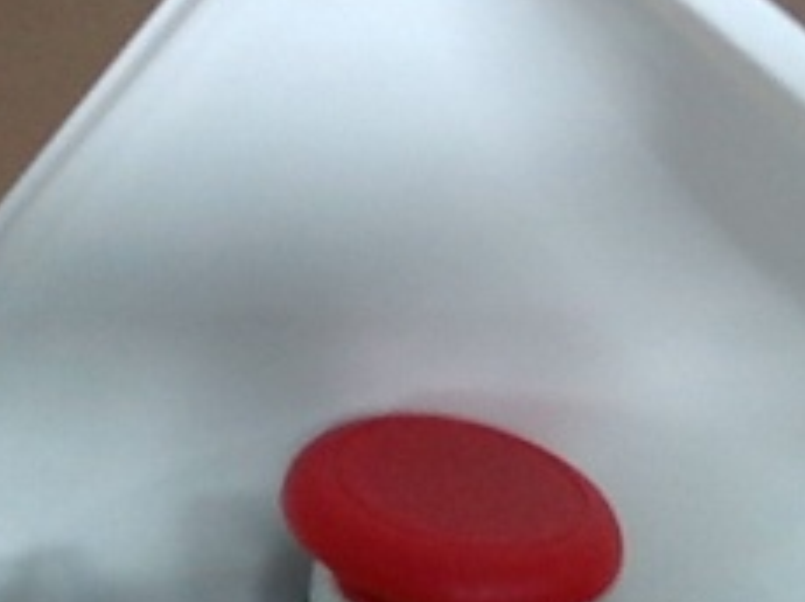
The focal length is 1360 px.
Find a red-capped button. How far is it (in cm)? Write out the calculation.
Pixel: (453, 530)
Endpoints: (286, 487), (617, 577)
Span in pixels = sqrt((617 - 286)**2 + (577 - 487)**2) = 343 px
Real span ~ 3.9 cm
Depth = focal length * real span / span in pixels = 1360 * 3.9 / 343 = 15.5 cm
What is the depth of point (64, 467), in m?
0.171
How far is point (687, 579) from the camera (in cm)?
17.2
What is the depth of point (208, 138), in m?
0.157
